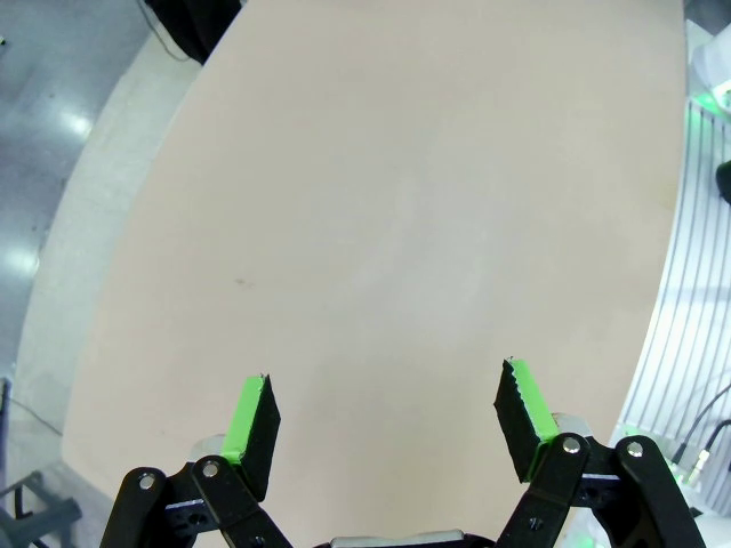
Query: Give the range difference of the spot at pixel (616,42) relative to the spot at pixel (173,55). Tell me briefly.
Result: About -1.05 m.
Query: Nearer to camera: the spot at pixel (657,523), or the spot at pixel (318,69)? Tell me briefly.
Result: the spot at pixel (657,523)
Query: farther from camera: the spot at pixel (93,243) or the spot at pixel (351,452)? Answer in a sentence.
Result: The spot at pixel (93,243) is the more distant one.
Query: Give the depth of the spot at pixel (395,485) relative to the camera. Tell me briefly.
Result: Somewhere near 0.39 m.
